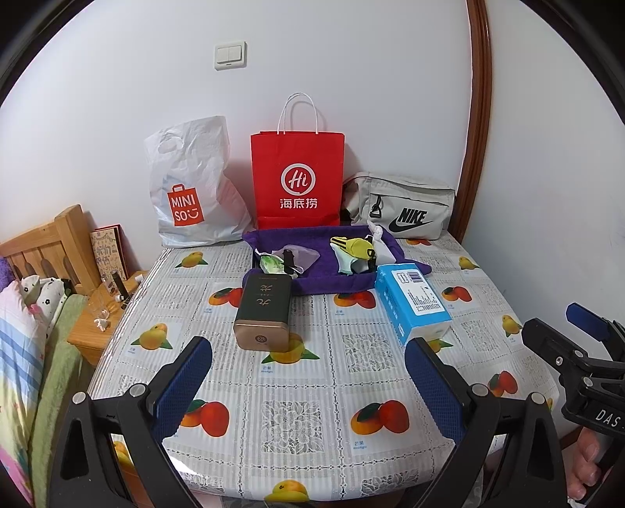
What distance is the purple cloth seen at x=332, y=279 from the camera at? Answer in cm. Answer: 45.5cm
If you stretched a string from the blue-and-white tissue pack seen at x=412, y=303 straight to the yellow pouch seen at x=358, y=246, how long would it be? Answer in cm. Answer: 15.7cm
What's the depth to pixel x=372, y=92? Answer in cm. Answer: 54.0cm
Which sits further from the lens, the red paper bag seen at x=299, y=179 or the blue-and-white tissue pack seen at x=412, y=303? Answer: The red paper bag
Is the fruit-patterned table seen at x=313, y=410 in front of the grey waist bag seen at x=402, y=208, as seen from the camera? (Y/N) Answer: Y
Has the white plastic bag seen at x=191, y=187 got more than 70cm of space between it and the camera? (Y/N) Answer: N
